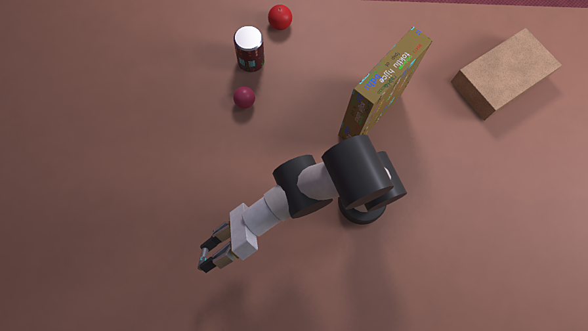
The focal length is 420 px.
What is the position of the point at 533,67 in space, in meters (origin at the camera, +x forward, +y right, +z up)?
(1.101, 0.629, 0.257)

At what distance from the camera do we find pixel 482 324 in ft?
3.152

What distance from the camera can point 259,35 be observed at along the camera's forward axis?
1055 millimetres

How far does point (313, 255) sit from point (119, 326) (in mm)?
463

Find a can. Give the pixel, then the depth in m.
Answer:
(249,48), 1.042 m

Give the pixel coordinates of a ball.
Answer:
[244, 97]

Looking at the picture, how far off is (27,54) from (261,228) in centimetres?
85.4

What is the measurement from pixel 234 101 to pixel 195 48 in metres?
0.216

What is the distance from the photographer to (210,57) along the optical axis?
3.795 feet

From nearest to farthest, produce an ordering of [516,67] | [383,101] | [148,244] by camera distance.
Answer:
[383,101]
[148,244]
[516,67]

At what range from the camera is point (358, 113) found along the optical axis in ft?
3.030

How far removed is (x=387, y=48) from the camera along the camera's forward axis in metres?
1.181

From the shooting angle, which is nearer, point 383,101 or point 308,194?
point 308,194

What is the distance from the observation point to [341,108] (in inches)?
44.10

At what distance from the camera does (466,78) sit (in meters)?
1.090

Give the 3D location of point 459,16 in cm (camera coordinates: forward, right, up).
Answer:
(122.2, 48.0, 43.5)

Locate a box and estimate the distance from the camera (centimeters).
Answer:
[504,73], 109.2 centimeters

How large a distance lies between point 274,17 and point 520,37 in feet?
2.180

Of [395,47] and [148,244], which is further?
[148,244]

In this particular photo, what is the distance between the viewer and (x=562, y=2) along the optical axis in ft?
7.556
